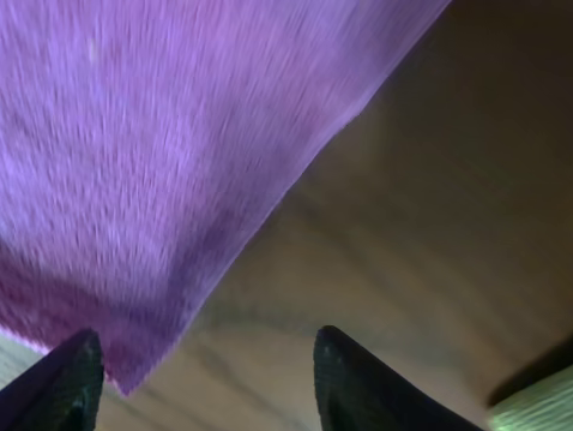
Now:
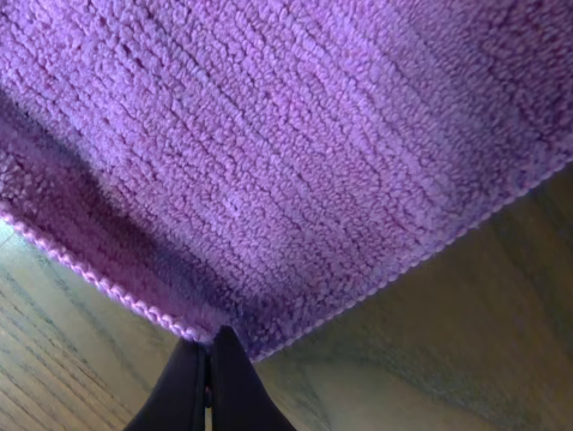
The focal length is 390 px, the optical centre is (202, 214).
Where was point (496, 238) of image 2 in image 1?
[302, 212]
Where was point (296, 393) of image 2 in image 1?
[201, 356]
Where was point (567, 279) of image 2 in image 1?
[357, 229]
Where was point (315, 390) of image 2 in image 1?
[215, 350]
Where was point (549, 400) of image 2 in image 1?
[374, 315]
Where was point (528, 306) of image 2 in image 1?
[339, 254]
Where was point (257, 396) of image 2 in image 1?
on the gripper
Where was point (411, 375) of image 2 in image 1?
[278, 322]
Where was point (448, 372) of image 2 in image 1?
[303, 313]
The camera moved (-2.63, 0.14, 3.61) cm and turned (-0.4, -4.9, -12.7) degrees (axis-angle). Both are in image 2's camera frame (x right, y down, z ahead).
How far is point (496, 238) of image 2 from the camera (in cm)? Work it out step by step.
Match in image 1: (302, 212)
Lens distortion: small
Without the rotation = (302, 212) rotated by (0.4, 4.9, 12.7) degrees = (336, 236)
Parallax in x = 336 - 496 = -160 px
Pixels from centre = 336 - 202 = 134 px
Depth = (focal length * move right - pixels from centre * move ahead) / parallax = (390 * (-2.63) - 134 * 3.61) / (-160) = (-1025.7 - 483.74) / (-160) = -1509.44 / (-160) = 9.4 cm
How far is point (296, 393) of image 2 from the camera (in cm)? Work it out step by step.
Match in image 1: (201, 356)
Lens distortion: small
Without the rotation = (201, 356) rotated by (0.4, 4.9, 12.7) degrees = (203, 353)
Parallax in x = 203 - 296 = -93 px
Pixels from centre = 203 - 202 = 1 px
Depth = (focal length * move right - pixels from centre * move ahead) / parallax = (390 * (-2.63) - 1 * 3.61) / (-93) = (-1025.7 - 3.61) / (-93) = -1029.31 / (-93) = 11.1 cm
